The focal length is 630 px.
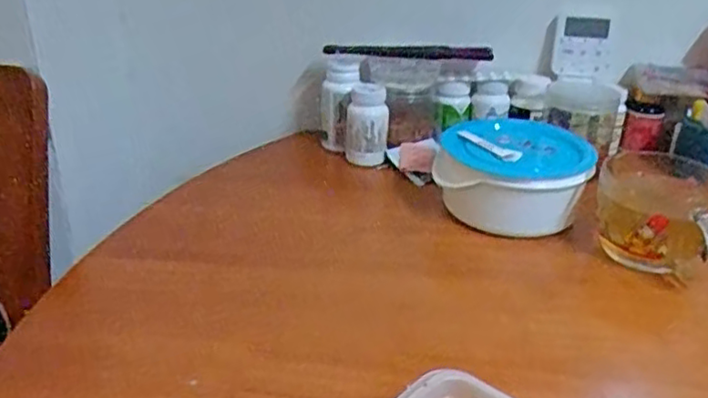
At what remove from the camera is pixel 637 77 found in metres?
0.823

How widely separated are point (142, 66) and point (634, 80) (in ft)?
2.016

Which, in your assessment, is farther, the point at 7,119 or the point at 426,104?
the point at 426,104

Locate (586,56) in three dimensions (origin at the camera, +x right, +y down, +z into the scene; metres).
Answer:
(0.304, -0.187, 0.821)

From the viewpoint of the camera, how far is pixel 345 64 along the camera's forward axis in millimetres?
806

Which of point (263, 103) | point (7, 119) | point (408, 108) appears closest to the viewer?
point (7, 119)

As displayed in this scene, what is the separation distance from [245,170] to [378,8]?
262 millimetres

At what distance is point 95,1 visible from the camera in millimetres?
522

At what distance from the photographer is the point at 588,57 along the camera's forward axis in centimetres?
82.2

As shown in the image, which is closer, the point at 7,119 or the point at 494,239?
the point at 494,239

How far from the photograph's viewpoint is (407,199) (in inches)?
28.29

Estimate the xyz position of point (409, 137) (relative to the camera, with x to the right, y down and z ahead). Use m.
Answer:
(0.072, -0.079, 0.822)

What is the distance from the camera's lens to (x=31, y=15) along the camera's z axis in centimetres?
62.5

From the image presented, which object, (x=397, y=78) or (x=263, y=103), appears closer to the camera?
(x=397, y=78)

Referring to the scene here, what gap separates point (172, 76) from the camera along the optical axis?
73.9cm

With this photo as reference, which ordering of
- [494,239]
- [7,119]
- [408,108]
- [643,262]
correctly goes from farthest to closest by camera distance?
[408,108] > [7,119] > [494,239] > [643,262]

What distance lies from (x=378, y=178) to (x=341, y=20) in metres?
0.200

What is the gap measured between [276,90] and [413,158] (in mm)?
225

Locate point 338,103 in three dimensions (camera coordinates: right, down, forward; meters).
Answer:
(-0.019, -0.121, 0.805)

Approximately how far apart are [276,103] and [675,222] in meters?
0.554

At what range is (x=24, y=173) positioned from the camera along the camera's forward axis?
31.11 inches

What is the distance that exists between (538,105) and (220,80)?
40.1 cm

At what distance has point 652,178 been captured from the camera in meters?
0.612
